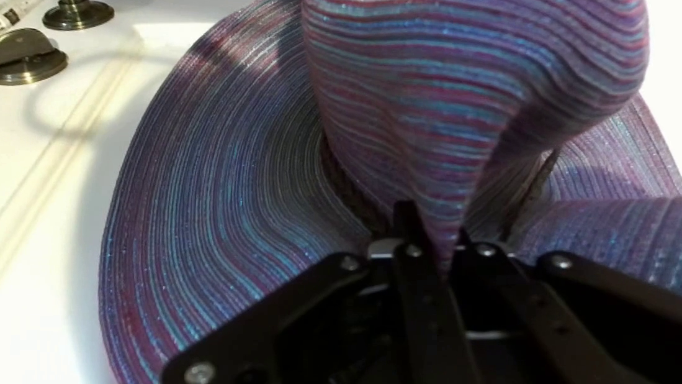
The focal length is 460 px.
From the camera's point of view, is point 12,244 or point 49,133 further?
point 49,133

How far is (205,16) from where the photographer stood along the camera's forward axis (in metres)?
0.492

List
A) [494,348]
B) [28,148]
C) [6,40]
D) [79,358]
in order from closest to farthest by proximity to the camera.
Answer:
1. [494,348]
2. [79,358]
3. [28,148]
4. [6,40]

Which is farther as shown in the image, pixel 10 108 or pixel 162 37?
pixel 162 37

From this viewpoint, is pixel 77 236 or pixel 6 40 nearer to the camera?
pixel 77 236

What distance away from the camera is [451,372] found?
0.247 feet

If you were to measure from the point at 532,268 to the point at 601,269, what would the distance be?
1.6 centimetres

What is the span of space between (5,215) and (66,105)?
0.122 meters

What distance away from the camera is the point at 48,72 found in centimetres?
38.5

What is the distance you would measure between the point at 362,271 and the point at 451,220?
3.4 cm

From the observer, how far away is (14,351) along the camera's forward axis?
213 mm

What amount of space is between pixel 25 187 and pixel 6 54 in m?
0.164

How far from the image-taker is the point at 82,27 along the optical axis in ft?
1.509

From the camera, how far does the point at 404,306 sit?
9.6 cm

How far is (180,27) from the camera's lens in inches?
18.66

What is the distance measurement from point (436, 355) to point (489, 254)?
5.3 centimetres

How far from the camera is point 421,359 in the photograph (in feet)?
0.258

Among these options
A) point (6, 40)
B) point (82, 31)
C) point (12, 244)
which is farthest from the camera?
point (82, 31)

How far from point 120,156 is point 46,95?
0.106 m

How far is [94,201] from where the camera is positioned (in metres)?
0.287

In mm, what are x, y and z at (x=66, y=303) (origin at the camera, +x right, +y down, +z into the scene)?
(-140, 57, 233)

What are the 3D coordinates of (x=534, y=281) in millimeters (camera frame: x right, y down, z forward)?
(45, 21, 106)

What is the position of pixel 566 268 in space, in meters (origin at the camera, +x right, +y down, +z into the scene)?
(0.058, 0.020, 0.117)
